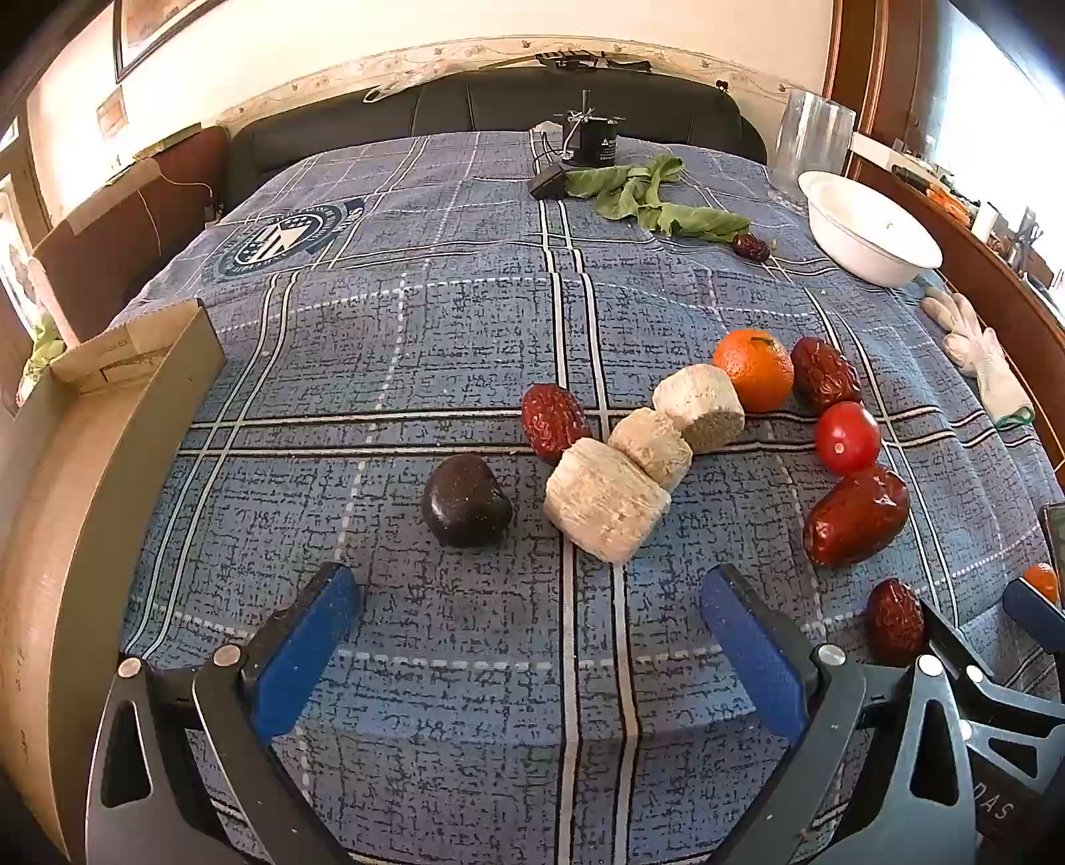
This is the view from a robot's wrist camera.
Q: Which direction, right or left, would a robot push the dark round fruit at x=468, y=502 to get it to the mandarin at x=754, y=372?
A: Right.
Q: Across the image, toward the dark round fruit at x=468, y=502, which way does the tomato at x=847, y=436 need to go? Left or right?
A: Left.
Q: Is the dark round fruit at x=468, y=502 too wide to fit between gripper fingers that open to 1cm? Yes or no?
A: Yes.
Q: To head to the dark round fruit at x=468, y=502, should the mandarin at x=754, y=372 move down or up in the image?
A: Down.
